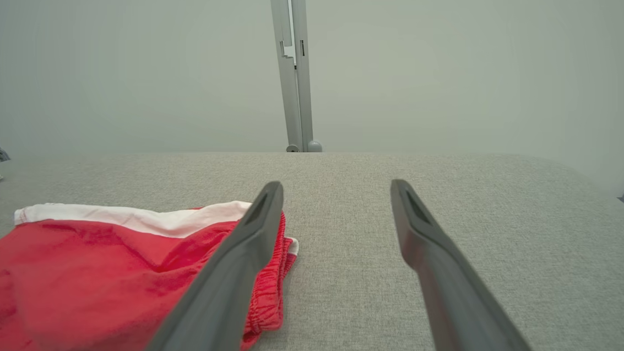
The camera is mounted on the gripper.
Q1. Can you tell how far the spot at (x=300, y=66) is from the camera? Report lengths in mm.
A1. The depth of the spot at (x=300, y=66) is 658 millimeters.

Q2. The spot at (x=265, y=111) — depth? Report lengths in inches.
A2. The spot at (x=265, y=111) has a depth from the camera of 28.3 inches.

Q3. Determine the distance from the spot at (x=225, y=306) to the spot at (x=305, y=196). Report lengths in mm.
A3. The distance from the spot at (x=225, y=306) to the spot at (x=305, y=196) is 268 millimeters.

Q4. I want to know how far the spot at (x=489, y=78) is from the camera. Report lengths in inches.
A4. Along the camera's viewing axis, the spot at (x=489, y=78) is 24.1 inches out.

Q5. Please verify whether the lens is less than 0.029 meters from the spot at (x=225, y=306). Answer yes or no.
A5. No

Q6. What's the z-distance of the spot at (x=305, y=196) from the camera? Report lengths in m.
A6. The spot at (x=305, y=196) appears at a camera distance of 0.331 meters.

